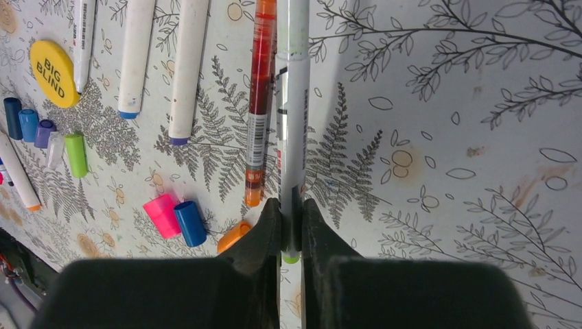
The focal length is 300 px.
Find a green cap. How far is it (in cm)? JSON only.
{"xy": [73, 140], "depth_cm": 24.4}
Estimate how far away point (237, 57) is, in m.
0.15
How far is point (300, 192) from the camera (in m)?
0.11
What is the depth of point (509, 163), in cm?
11.5
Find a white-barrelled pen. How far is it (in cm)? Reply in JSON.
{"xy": [178, 111], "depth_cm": 17.2}
